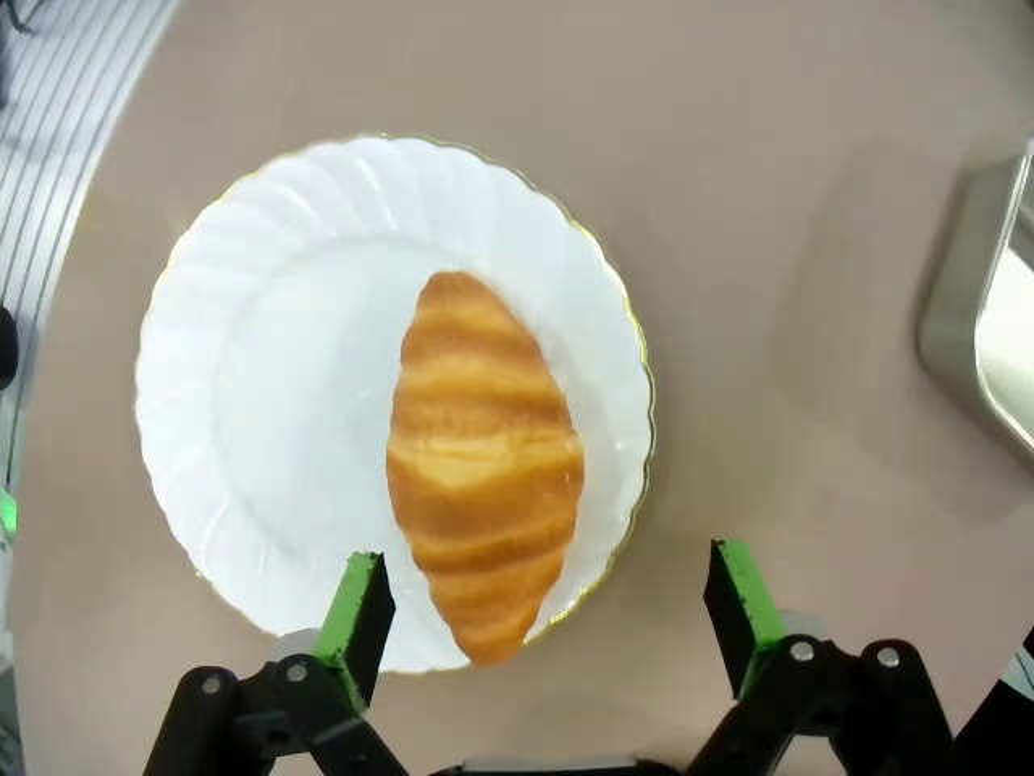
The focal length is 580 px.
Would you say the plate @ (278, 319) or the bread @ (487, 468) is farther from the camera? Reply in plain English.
Measured from the camera, the farther of the plate @ (278, 319) and the bread @ (487, 468) is the plate.

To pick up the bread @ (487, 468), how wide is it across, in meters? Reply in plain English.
The width across the bread @ (487, 468) works out to 0.069 meters.

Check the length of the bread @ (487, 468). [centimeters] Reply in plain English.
Along its longest axis, the bread @ (487, 468) measures 12.7 centimeters.

